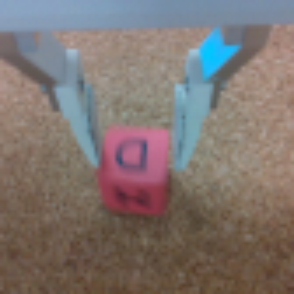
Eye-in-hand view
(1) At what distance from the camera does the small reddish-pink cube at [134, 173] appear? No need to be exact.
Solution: Looks like 18 cm.
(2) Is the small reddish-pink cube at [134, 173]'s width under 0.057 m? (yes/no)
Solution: Yes.
